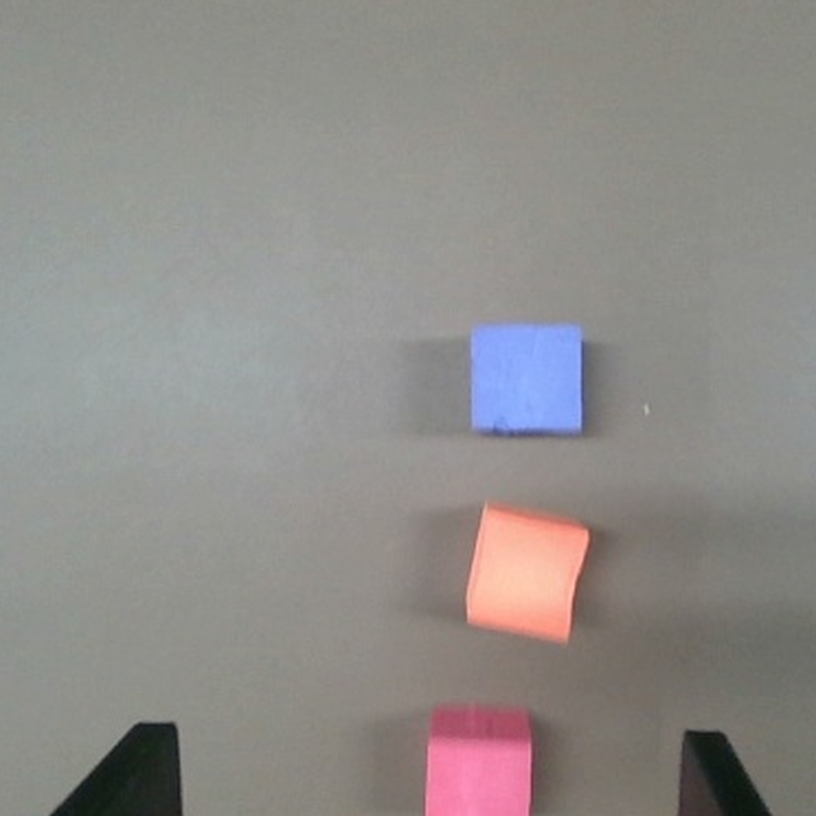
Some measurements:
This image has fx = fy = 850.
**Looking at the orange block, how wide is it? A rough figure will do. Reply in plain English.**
Roughly 0.06 metres.

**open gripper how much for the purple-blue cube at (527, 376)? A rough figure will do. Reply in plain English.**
0.06 metres wide.

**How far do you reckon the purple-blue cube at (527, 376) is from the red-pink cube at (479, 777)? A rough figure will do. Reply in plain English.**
Just about 0.23 metres.

